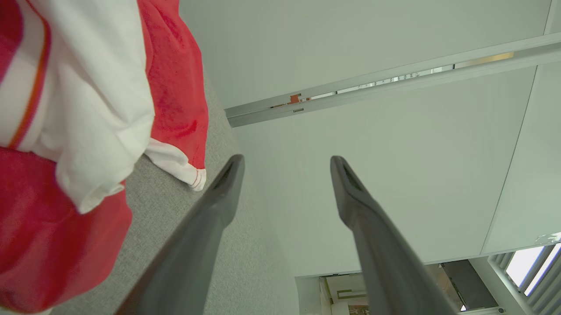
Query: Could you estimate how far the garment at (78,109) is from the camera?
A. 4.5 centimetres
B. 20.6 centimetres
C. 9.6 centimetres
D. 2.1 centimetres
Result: C
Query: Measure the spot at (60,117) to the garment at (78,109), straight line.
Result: 0.8 centimetres.
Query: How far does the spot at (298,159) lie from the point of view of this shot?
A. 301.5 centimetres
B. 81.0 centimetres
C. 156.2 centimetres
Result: B
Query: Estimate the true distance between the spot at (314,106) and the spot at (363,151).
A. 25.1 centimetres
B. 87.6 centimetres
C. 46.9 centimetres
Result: A
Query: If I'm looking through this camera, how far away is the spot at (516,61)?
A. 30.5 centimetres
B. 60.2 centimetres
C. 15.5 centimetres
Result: B
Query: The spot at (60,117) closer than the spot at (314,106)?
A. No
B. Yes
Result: B
